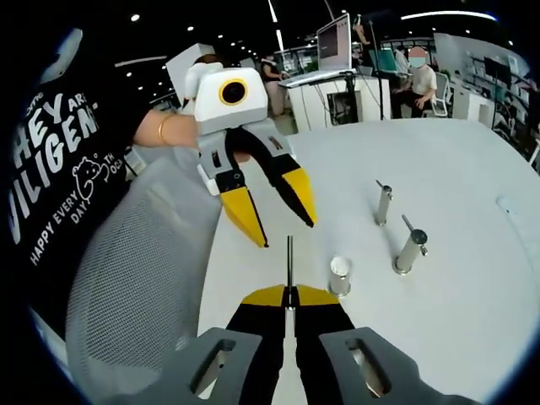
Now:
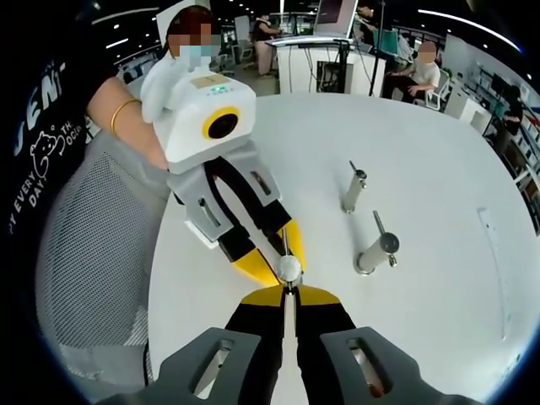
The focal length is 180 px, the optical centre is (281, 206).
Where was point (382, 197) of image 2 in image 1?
[408, 208]
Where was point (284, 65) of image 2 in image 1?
[299, 104]
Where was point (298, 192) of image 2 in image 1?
[335, 215]
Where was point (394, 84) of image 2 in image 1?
[400, 101]
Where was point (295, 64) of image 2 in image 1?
[309, 102]
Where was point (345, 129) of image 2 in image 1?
[366, 155]
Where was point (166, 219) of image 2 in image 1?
[214, 250]
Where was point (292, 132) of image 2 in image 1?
[320, 165]
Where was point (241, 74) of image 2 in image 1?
hidden
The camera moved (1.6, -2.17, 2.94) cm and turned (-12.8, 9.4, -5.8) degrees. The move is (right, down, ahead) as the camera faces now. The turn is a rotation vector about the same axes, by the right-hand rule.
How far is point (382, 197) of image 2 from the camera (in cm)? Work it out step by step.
Same point in image 1: (408, 208)
Lens distortion: too large to triangulate
Depth by eye ≈ 22.6 cm
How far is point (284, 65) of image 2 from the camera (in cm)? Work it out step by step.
Same point in image 1: (299, 104)
Lens distortion: too large to triangulate
Depth by eye ≈ 145.4 cm
